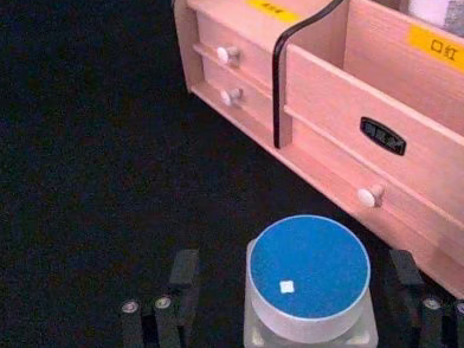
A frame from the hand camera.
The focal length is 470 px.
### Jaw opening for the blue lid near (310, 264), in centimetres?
5.2

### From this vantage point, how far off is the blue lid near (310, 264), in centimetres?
20.6

